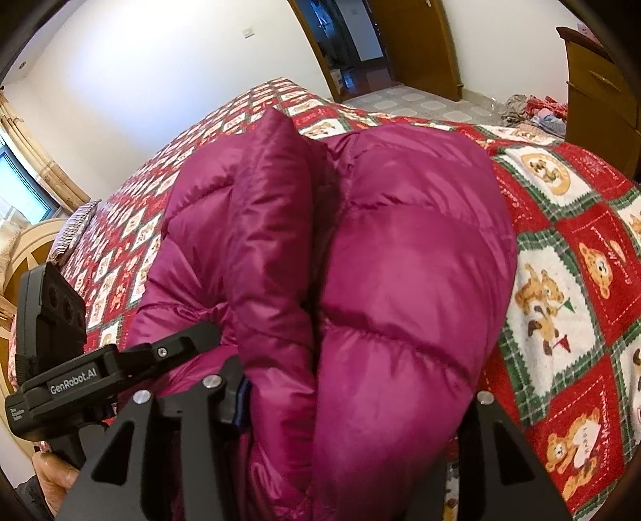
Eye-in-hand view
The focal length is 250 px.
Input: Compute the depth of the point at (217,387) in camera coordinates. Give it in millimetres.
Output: Roughly 76mm from the viewpoint.
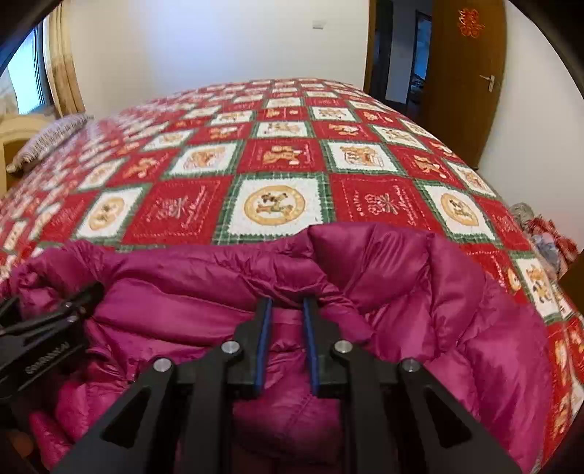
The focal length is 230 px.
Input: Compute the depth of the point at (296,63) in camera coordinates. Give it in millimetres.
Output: Roughly 1368mm from the viewpoint.
